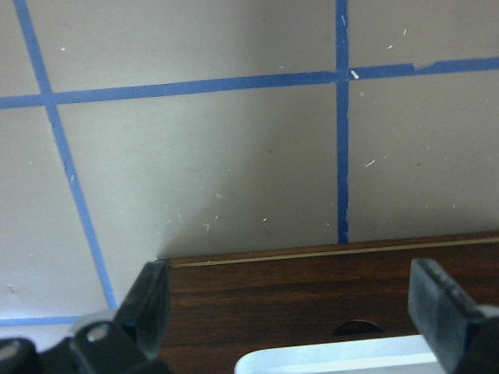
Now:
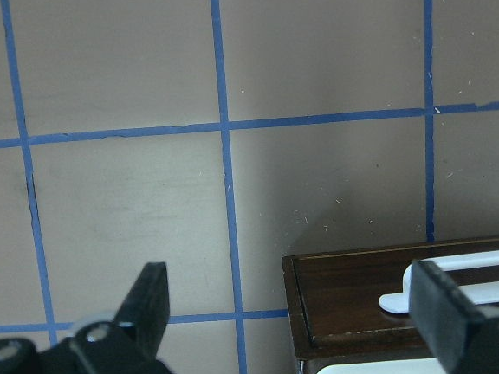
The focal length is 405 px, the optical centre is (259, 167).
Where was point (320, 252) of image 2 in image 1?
[201, 255]
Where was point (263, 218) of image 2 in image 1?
[124, 216]
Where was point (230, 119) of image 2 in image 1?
[54, 90]
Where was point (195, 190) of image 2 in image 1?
[29, 183]
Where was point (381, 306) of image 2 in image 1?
out of view
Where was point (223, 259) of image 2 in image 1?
[83, 261]
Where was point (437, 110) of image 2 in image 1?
[355, 74]
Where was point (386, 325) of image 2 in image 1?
out of view
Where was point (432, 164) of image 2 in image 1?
[346, 148]
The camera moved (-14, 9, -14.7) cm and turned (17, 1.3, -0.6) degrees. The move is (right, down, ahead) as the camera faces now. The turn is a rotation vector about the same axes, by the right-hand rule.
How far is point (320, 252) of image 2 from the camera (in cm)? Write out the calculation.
Same point in image 1: (201, 255)
Lens distortion: small
With the camera's turn undone = (201, 255) rotated by (-17, -1.3, 0.6) degrees = (182, 394)
Disparity in y = 394 - 252 = 142 px
Pixels from centre = 394 - 167 = 227 px
Depth = (focal length * move down - pixels from centre * move ahead) / disparity = (405 * 9 - 227 * (-14.7)) / 142 = (3645 - (-3336.9)) / 142 = 6981.9 / 142 = 49.2 cm
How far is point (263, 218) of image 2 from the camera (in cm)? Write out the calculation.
Same point in image 1: (124, 216)
Lens distortion: small
With the camera's turn undone = (124, 216) rotated by (-17, -1.3, 0.6) degrees = (100, 346)
Disparity in x = 100 - 263 = -163 px
Pixels from centre = 100 - 259 = -159 px
Depth = (focal length * move right - pixels from centre * move ahead) / disparity = (405 * (-14) - (-159) * (-14.7)) / (-163) = (-5670 - 2337.3) / (-163) = -8007.3 / (-163) = 49.1 cm
